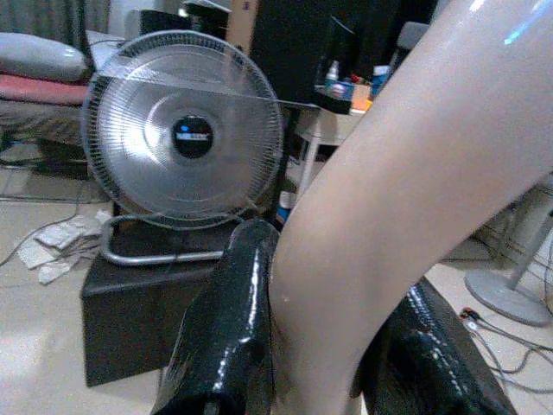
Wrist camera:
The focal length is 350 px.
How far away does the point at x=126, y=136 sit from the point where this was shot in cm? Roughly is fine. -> 76cm
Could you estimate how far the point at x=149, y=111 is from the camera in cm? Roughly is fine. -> 77cm
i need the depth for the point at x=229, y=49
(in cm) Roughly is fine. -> 80cm
